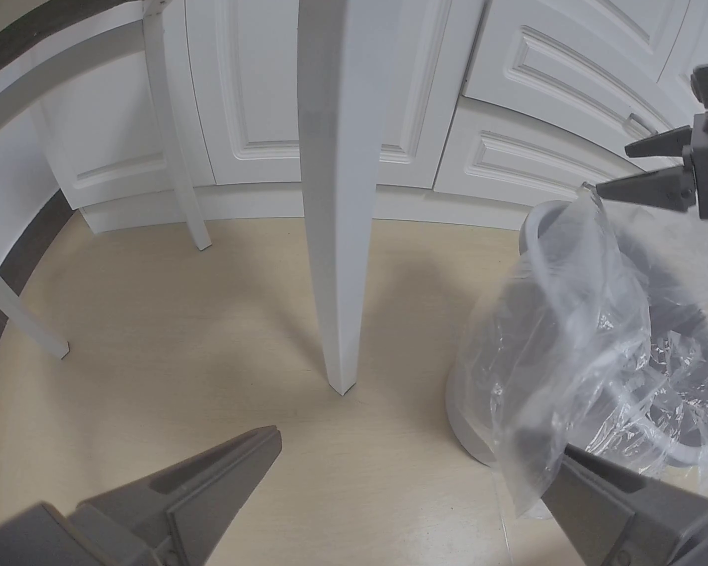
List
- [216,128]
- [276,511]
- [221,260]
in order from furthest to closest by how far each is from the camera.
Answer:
1. [221,260]
2. [216,128]
3. [276,511]

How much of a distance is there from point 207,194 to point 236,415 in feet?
1.329

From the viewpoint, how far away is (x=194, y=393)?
29.1 cm

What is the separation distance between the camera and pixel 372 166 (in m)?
0.106

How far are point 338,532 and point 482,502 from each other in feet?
0.545

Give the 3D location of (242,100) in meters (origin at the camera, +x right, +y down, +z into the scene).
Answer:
(-0.176, -0.276, 0.339)

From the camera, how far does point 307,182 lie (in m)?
0.112

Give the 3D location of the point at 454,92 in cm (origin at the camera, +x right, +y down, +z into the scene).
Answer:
(14.3, -29.7, 32.8)

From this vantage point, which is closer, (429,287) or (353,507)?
(353,507)

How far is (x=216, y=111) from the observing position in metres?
0.345

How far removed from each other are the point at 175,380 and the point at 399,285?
1.184 feet

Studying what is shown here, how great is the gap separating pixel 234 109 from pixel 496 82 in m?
0.396

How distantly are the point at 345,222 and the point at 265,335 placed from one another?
11.11 inches

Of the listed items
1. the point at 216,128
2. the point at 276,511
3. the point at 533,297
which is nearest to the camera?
the point at 533,297

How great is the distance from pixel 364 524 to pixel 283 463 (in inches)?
4.35

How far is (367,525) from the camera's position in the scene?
0.665ft

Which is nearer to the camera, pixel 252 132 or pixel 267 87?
pixel 267 87

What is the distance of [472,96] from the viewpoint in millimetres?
320

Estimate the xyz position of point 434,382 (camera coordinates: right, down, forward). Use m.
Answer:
(0.104, 0.131, 0.312)

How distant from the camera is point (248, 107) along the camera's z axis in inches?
13.72

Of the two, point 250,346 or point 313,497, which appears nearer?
point 313,497

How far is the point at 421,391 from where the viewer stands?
0.998ft

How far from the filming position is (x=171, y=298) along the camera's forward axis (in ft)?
1.273
